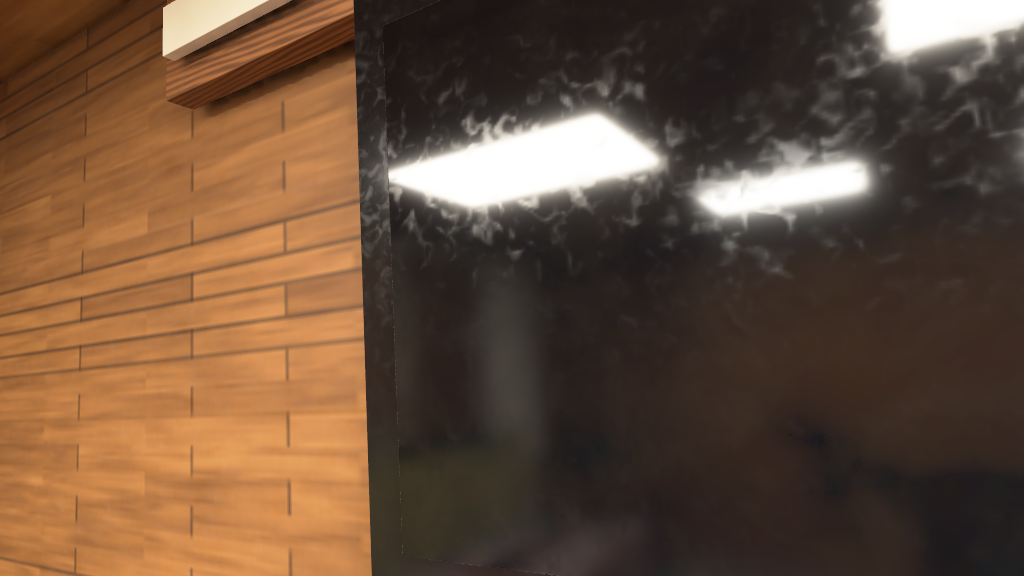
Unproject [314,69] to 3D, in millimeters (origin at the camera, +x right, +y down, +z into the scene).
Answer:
(-434, -481, 1430)

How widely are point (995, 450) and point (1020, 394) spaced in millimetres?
54

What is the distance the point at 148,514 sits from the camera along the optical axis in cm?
163.4

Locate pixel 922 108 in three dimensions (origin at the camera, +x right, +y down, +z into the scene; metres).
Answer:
(0.394, -0.172, 0.624)

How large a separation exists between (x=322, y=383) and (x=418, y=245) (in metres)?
0.537

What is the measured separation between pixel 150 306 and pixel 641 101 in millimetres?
1462

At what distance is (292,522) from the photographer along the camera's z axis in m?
1.357

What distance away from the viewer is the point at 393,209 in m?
0.977

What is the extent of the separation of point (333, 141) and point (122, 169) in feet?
2.779

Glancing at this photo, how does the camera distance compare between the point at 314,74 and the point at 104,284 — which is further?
the point at 104,284

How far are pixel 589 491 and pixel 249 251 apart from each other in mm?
1059

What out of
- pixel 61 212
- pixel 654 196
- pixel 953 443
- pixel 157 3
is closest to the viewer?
pixel 953 443

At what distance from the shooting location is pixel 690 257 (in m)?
0.732

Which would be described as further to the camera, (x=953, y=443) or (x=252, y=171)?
(x=252, y=171)

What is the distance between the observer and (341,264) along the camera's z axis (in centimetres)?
133.8

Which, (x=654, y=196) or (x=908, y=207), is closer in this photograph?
(x=908, y=207)

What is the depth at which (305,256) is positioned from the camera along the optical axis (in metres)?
1.398

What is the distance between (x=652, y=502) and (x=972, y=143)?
480mm

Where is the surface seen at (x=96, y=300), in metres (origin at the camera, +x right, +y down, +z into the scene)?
(-1.182, 0.036, 1.850)

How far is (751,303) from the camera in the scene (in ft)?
2.276

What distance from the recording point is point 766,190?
2.278 feet

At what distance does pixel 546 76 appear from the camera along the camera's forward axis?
33.53 inches

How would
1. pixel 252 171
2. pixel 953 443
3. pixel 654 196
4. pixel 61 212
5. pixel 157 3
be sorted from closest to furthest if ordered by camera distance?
pixel 953 443 → pixel 654 196 → pixel 252 171 → pixel 157 3 → pixel 61 212
